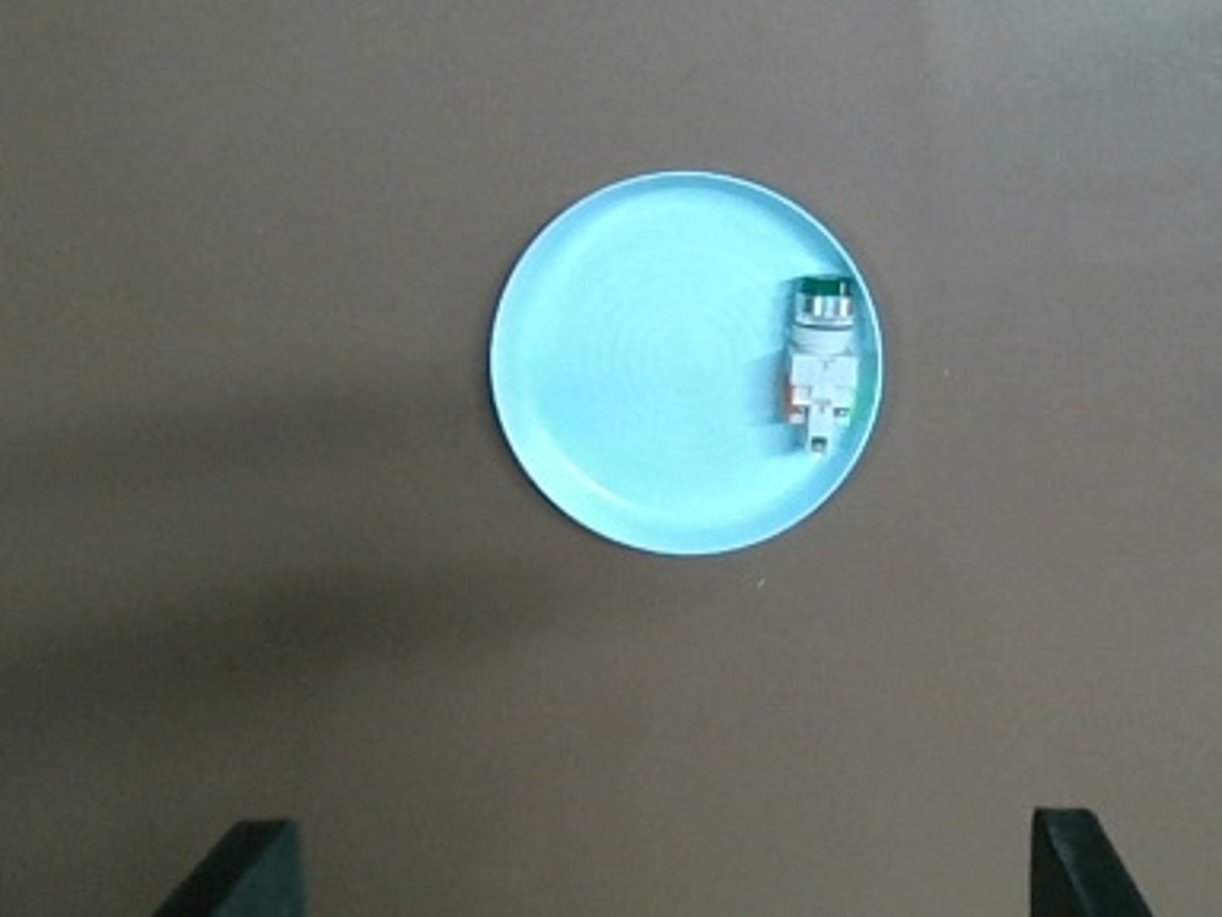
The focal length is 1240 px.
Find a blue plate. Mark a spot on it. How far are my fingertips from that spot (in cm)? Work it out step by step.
Where the fingertips would meet: pixel (674, 842), depth ≈ 16.4 cm
Blue plate: pixel (647, 307), depth ≈ 59.2 cm
Ahead = object depth − fingertip depth = 59.2 − 16.4 = 42.8 cm
Right of the fingertips ≈ -4.0 cm
Down from the fingertips ≈ -9.5 cm
Straight-line distance = √(ahead² + right² + down²) = √(42.8² + (-4.0)² + (-9.5)²) = 44.0 cm
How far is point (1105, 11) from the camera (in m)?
0.565
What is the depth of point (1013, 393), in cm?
60.4
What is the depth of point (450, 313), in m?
0.592
